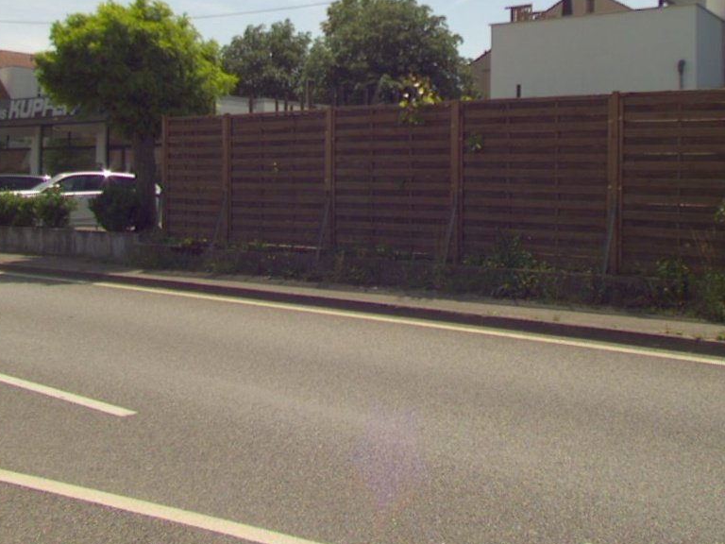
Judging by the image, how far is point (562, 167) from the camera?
1016cm

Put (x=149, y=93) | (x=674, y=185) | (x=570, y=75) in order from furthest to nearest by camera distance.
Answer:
(x=570, y=75)
(x=149, y=93)
(x=674, y=185)

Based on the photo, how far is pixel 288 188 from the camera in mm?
12379

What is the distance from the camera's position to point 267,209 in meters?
12.7

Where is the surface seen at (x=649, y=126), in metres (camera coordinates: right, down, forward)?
(2.87, -1.43, 9.54)

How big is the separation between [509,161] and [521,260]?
1.05 meters

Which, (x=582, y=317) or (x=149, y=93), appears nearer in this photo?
(x=582, y=317)

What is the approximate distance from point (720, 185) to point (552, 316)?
205cm

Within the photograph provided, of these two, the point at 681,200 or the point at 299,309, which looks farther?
the point at 299,309

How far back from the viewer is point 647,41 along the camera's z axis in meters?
21.1

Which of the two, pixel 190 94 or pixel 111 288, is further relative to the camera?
pixel 190 94

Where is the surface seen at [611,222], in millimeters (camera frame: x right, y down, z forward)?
(2523, -509, 9799)

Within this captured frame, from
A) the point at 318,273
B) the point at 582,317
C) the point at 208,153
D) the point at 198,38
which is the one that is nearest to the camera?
the point at 582,317

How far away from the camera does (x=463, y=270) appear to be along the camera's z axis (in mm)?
10561

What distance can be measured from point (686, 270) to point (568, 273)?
1.19 metres

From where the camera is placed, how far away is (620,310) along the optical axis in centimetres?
933

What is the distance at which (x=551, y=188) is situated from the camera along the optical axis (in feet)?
33.5

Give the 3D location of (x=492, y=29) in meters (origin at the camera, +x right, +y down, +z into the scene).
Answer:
(3.22, -5.84, 23.12)

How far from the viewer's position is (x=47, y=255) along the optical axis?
631 inches

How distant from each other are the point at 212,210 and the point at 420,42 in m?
40.9

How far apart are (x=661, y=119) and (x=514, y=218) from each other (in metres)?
1.88

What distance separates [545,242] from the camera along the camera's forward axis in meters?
10.3

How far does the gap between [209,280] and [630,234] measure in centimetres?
528
